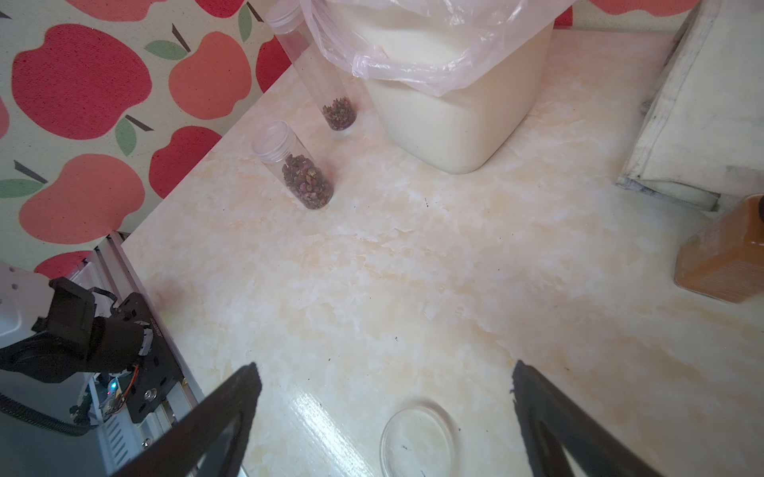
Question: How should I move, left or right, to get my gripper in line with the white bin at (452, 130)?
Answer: Right.

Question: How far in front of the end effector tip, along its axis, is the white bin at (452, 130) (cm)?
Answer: Around 24.2 centimetres.

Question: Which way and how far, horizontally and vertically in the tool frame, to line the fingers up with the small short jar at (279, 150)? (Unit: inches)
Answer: Left by 5.1 inches, up by 1.0 inches.

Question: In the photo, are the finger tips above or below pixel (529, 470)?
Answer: Above.

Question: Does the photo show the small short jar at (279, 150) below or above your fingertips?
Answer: Above.

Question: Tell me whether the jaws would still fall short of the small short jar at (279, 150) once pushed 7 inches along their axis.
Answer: Yep.

